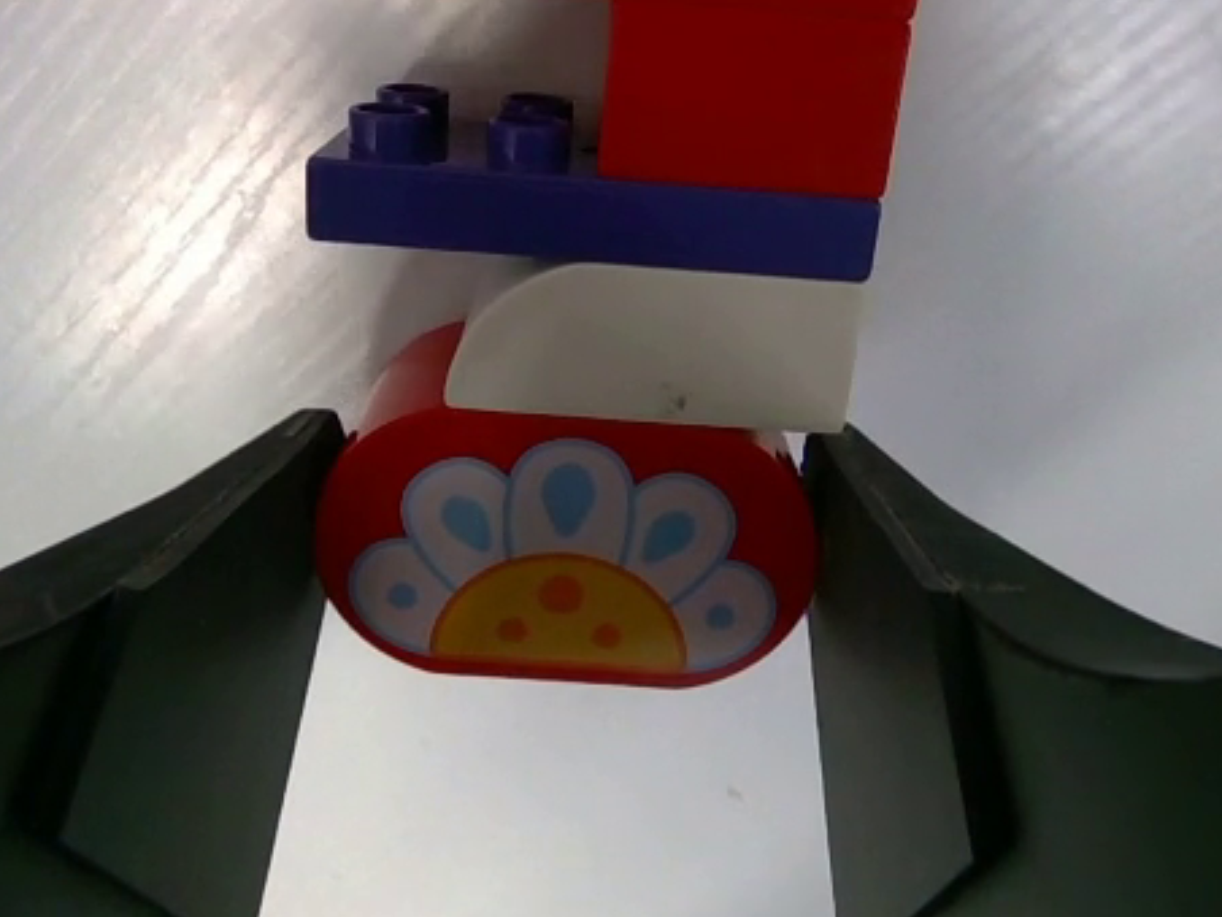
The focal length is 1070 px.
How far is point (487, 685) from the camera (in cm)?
18.5
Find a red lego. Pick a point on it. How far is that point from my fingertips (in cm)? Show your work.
Where the fingertips would meet: pixel (554, 445), depth ≈ 14.9 cm
Red lego: pixel (498, 545), depth ≈ 12.9 cm
Forward = object depth - fingertip depth = 12.9 - 14.9 = -2.0 cm
Right of the fingertips ≈ -0.6 cm
Down from the fingertips ≈ 1.0 cm
Straight-line distance = √(forward² + right² + down²) = √((-2.0)² + (-0.6)² + 1.0²) = 2.3 cm
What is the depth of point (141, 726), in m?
0.086
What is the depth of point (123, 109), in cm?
14.8
